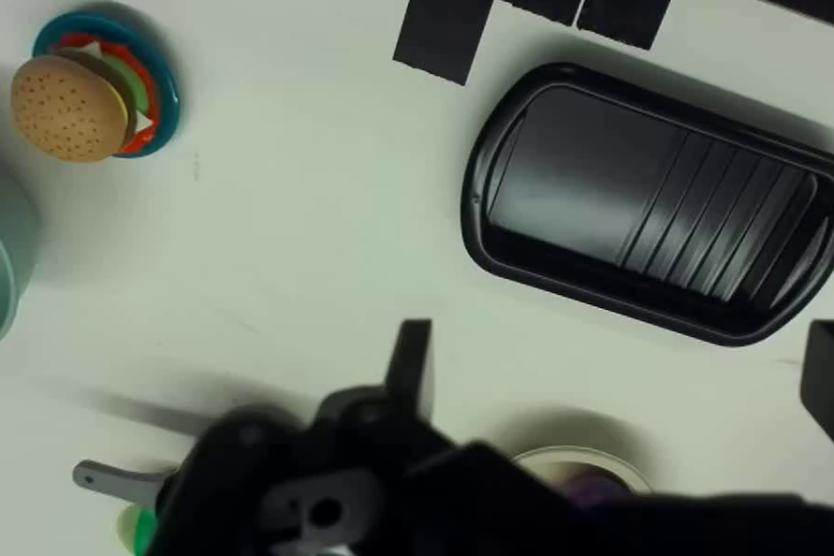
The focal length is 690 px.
Any idea how wide the black ridged tray at [661, 199] is? (Unit: mm) Just the number. 154
Okay, the black ridged tray at [661, 199] versus the plate at [548, 460]: which one's closer to the camera? black ridged tray
